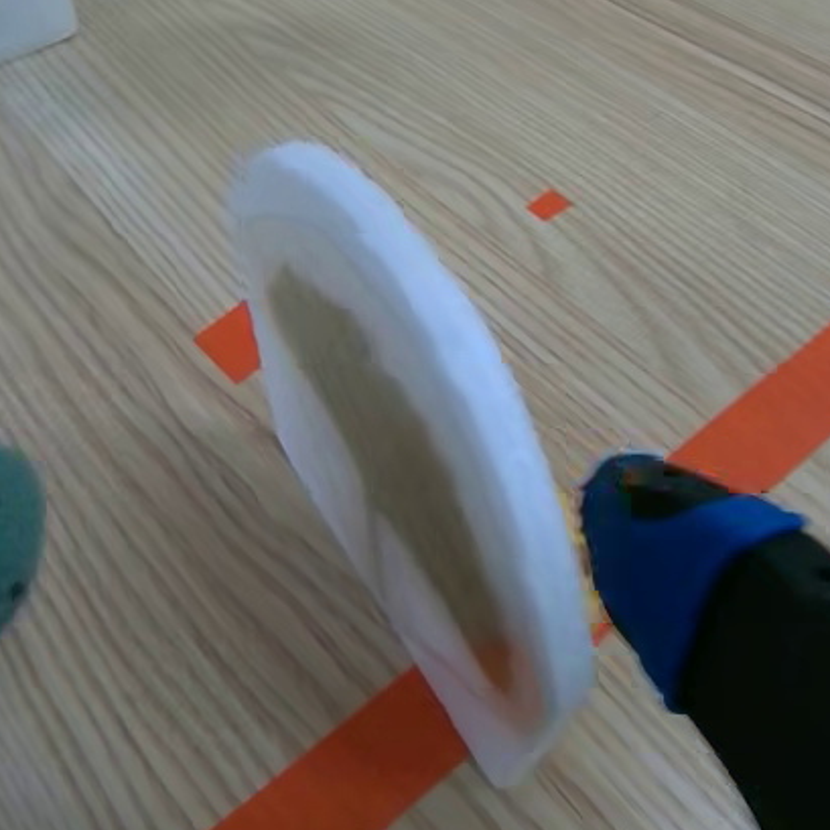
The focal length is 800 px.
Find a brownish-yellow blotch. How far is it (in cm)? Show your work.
Position in the image: (404, 475)
Endpoints: (302, 281), (511, 683)
Size in pixels = √((511 - 302)² + (683 - 281)²) = 453 px
True size ≈ 5.8 cm
Depth = focal length × true size / size in pixels = 800 × 5.8 / 453 = 10.2 cm
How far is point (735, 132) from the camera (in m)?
0.225
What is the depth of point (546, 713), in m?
0.094
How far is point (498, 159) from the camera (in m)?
0.227
